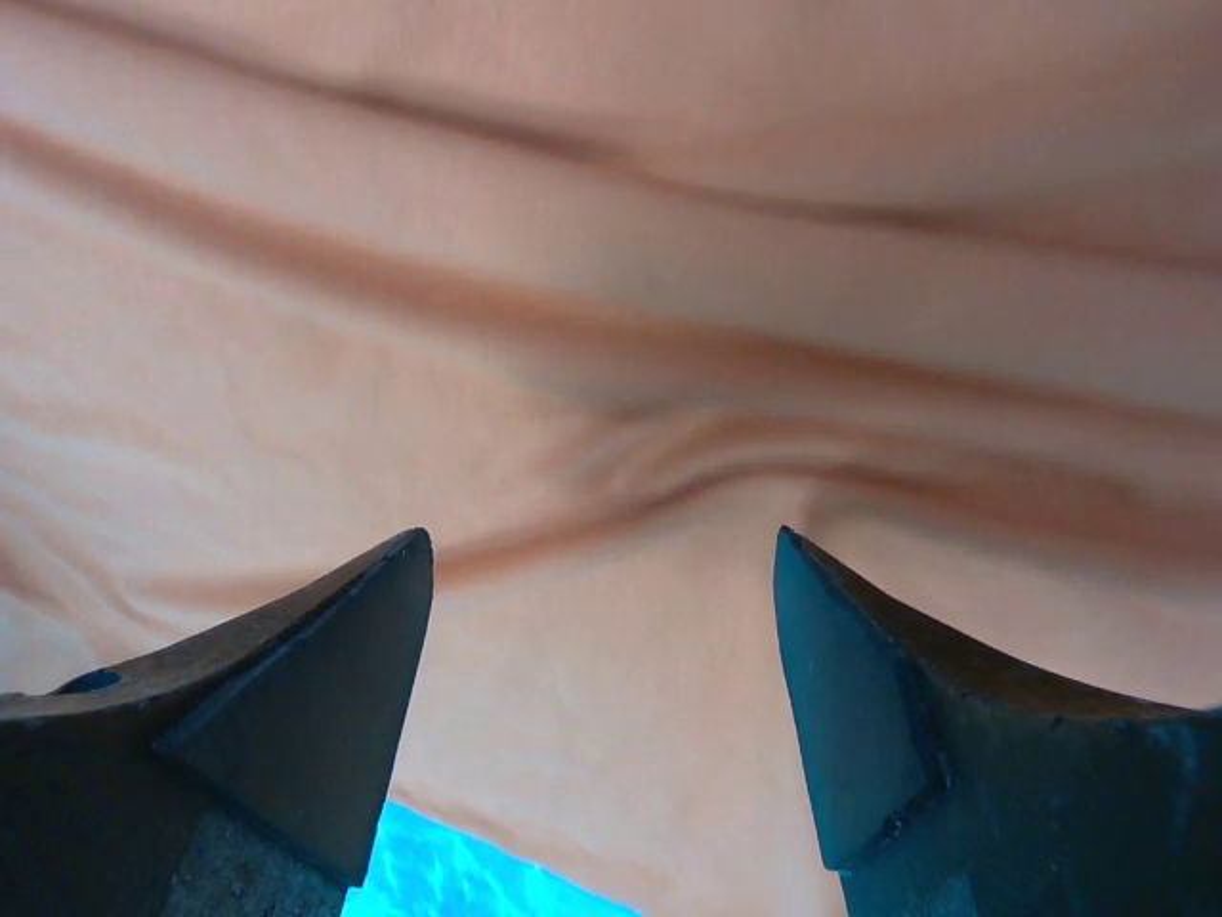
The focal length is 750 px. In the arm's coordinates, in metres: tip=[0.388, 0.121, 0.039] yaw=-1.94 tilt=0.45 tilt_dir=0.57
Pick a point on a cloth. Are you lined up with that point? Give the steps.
Cloth: pixel (600, 291)
Where the gripper would land: (640, 481)
Gap right in the image ≈ -0.007 m
Gap up in the image ≈ 0.044 m
Image right, in the arm's axes = (cos(yaw), sin(yaw)) = (cos(-1.94), sin(-1.94)) = (-0.361, -0.933)
Image up, in the arm's axes = (-sin(yaw), cos(yaw)) = (0.933, -0.361)
Move = gap right × image right + gap up × image up = -0.007 × (-0.361, -0.933) + 0.044 × (0.933, -0.361) = (0.044, -0.009) m
New position = tip + move = (0.388, 0.121) + (0.044, -0.009) = (0.432, 0.112) m
Distance to move = √(0.044² + (-0.009)²) = 0.045 m
Lined up (within 0.02 m)? 0.045 ≥ 0.02, so no
